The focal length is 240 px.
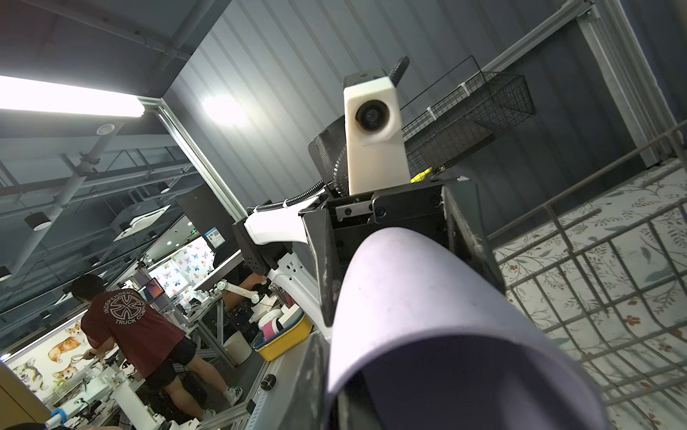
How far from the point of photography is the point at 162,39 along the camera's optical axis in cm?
233.6

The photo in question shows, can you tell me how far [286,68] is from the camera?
68.3cm

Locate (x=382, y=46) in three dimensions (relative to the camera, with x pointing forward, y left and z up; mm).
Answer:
(624, -135, 396)

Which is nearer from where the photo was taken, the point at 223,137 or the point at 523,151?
the point at 523,151

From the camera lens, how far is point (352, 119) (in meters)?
0.16

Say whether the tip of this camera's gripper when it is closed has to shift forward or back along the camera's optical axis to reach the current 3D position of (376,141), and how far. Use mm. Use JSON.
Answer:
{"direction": "forward", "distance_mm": 74}

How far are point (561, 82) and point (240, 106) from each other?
0.85m

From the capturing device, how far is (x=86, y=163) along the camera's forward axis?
2.56 metres

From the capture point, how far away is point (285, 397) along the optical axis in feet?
2.25

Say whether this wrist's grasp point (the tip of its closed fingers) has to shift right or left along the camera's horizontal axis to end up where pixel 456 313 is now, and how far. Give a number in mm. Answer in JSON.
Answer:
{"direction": "right", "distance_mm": 31}

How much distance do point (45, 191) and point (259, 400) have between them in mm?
3530

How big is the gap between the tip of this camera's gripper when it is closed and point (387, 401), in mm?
35

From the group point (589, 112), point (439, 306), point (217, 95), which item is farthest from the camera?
point (217, 95)

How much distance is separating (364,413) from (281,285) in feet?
1.57

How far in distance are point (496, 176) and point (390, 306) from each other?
0.74 meters

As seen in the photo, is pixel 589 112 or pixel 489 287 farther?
pixel 589 112

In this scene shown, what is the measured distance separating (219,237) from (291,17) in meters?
0.72

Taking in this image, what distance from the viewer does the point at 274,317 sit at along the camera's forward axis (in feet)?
3.06

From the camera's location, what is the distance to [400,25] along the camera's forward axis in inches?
23.79

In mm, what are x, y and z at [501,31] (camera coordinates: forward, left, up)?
(570, -405, 395)

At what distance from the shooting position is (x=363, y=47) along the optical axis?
24.90 inches

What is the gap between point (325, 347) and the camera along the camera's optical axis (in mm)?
685

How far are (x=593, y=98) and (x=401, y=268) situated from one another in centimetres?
82.2

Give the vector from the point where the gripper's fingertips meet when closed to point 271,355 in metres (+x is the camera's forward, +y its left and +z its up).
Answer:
(0.801, 0.219, -0.457)

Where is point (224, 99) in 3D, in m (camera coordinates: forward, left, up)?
(0.742, 0.328, 0.316)

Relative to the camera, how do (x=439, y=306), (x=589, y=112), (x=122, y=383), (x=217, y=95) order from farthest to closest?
(x=122, y=383), (x=217, y=95), (x=589, y=112), (x=439, y=306)
